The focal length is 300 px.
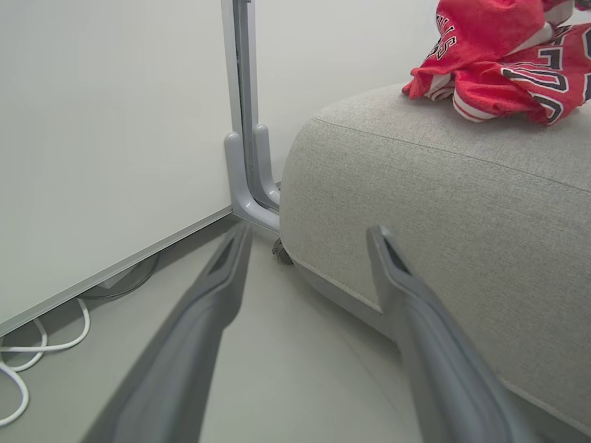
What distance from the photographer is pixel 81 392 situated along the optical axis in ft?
1.434

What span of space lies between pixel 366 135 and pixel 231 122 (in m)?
0.358

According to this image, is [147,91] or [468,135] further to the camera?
[147,91]

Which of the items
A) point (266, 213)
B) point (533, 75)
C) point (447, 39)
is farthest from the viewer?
point (266, 213)

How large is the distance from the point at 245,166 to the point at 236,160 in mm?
52

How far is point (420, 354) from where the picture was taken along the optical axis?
0.062 m

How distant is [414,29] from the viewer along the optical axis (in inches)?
41.29

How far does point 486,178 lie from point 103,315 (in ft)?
2.034

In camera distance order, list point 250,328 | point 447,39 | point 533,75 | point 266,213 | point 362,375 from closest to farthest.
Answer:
point 533,75
point 447,39
point 362,375
point 250,328
point 266,213

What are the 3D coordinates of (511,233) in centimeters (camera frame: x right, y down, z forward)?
(19.2, 1.1, 25.2)

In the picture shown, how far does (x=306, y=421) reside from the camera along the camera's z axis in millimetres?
401

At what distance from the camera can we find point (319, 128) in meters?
0.395

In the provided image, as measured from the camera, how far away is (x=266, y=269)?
0.638 metres

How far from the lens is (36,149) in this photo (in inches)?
15.48

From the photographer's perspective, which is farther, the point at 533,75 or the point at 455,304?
the point at 455,304

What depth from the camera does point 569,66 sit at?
10.03 inches

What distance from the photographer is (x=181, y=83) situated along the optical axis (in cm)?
50.5

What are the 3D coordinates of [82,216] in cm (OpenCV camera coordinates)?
(-31.7, -0.8, 46.8)

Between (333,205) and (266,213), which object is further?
(266,213)

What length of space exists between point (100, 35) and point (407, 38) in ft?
3.311

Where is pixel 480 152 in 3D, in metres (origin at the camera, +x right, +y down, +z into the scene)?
(0.178, -0.067, 0.274)

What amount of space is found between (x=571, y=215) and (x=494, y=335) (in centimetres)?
14.1

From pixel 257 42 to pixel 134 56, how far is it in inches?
9.69
